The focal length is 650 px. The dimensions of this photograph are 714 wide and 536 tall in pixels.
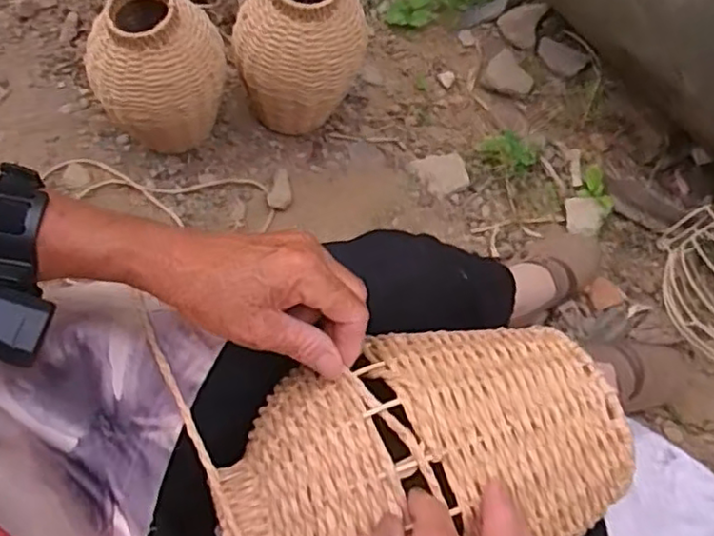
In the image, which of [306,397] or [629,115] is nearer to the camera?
[306,397]

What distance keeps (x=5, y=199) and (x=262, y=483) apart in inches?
8.48

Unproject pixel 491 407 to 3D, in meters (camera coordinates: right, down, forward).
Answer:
(0.075, 0.079, 0.392)

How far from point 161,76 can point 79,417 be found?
1.642ft

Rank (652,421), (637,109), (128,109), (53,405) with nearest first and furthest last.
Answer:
(53,405) → (128,109) → (652,421) → (637,109)

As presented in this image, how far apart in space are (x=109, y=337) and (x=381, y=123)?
0.690 metres

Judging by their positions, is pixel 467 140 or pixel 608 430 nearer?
pixel 608 430

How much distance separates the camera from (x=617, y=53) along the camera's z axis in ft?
3.033

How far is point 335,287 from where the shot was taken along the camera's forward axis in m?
0.366

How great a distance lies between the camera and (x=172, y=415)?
0.404m

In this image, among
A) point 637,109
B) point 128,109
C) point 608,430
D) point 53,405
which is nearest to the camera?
point 53,405

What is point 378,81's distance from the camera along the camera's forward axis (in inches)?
41.57

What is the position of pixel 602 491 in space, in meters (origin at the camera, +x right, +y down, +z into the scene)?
(0.143, 0.131, 0.419)

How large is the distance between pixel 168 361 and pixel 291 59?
1.641 feet

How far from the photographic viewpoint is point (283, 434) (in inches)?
15.23

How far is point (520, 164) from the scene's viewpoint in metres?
0.997

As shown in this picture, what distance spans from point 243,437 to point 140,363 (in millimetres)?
82

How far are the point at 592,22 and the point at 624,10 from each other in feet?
0.183

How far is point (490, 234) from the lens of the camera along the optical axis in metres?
0.982

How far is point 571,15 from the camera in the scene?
3.077 ft

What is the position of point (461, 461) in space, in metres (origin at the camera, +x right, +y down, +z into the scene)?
(0.054, 0.102, 0.367)

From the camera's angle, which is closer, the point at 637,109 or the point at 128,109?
the point at 128,109

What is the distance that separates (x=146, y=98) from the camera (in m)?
0.766
